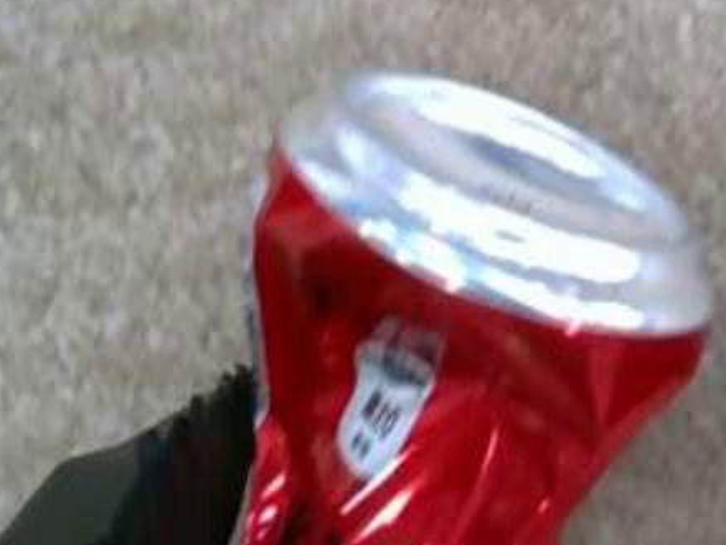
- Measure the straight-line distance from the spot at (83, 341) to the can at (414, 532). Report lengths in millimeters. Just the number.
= 75
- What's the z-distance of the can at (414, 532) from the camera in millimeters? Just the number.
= 108
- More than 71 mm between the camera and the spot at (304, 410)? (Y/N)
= Y
